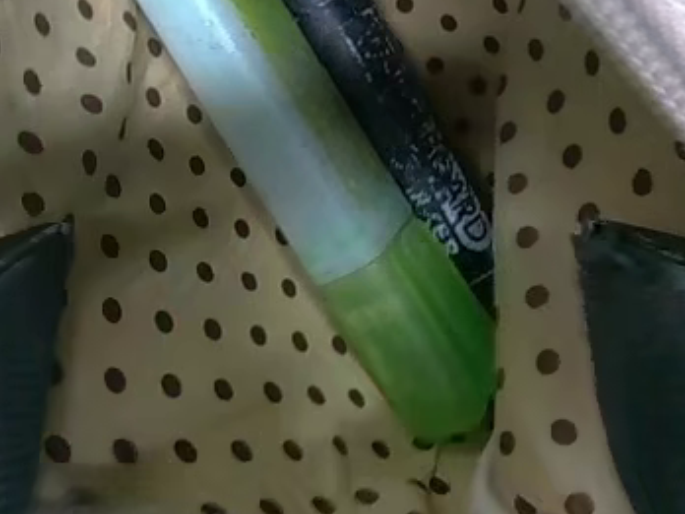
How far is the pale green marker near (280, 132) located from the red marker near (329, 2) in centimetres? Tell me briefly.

approx 3.2cm

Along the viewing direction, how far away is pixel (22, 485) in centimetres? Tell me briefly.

Depth: 7.8cm.

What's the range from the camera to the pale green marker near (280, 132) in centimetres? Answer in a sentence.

I'd say 15.8cm.

